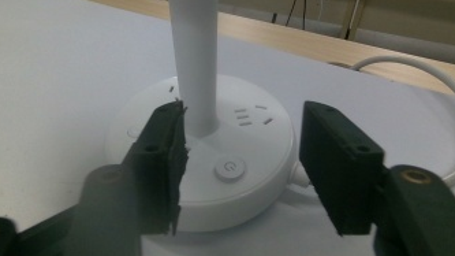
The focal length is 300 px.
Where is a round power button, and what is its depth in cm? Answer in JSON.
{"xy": [228, 169], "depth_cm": 15.2}
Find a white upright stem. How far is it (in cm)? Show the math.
Location: (191, 32)
Opposite edges: (172, 39), (216, 39)
Apparent span = 216 − 172 = 44 px
True span ≈ 2.1 cm
Depth = focal length × true span ÷ apparent span = 300 × 2.1 ÷ 44 = 14.3 cm
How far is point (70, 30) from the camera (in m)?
0.348
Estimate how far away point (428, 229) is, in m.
0.051
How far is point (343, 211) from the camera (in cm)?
7.5
